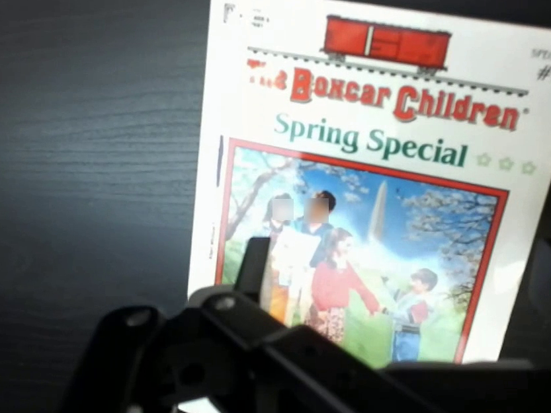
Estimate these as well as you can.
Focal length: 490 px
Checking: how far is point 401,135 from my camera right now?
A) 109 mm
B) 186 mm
B)
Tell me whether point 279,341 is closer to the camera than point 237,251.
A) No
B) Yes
B)
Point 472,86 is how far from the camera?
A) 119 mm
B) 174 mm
B)
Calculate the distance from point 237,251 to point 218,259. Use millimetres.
11 mm
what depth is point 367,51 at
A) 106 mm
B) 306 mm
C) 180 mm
C)
